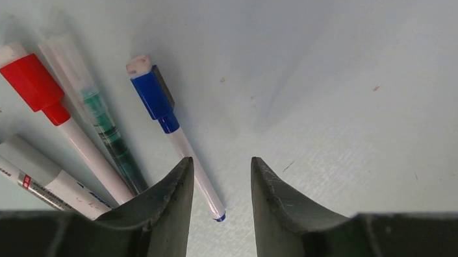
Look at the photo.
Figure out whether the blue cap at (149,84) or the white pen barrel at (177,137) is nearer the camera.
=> The blue cap sits closer.
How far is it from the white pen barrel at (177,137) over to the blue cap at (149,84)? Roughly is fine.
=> About 4 centimetres apart.
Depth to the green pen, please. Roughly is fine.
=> Its depth is about 13 centimetres.
